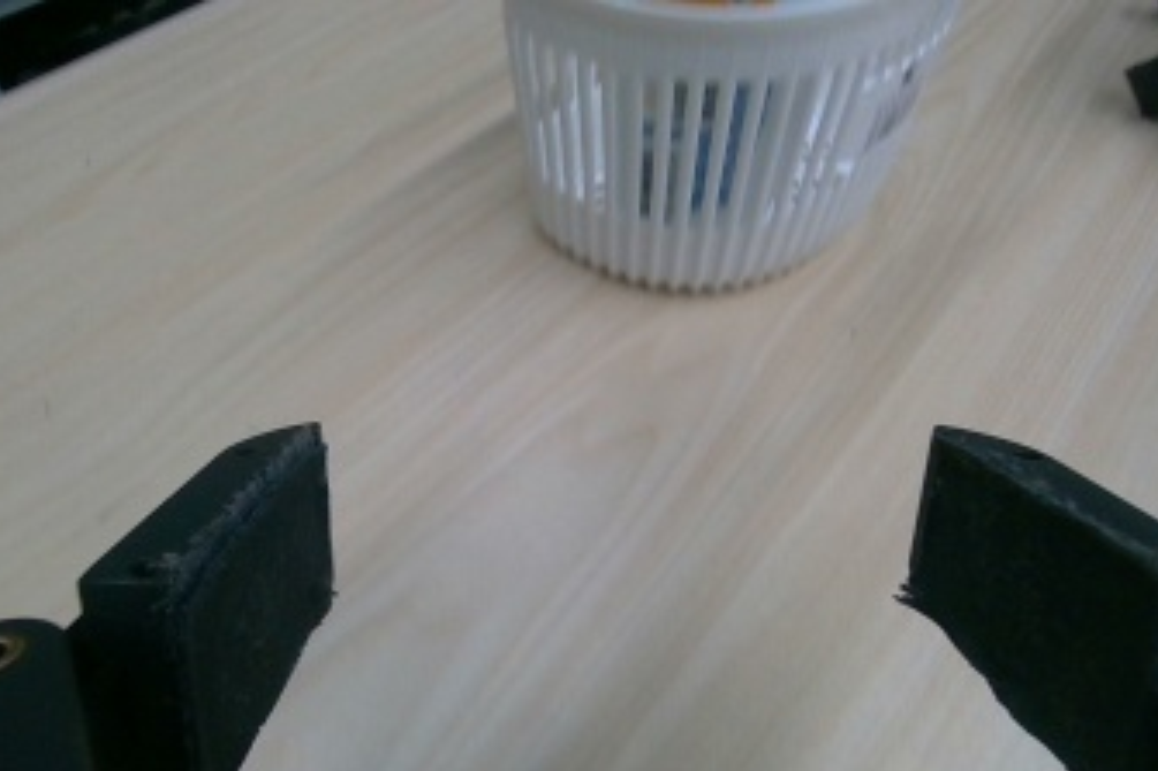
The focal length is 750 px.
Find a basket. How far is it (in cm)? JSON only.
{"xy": [717, 112], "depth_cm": 20.3}
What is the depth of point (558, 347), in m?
0.254
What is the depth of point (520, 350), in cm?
25.4
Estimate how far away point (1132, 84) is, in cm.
31.1
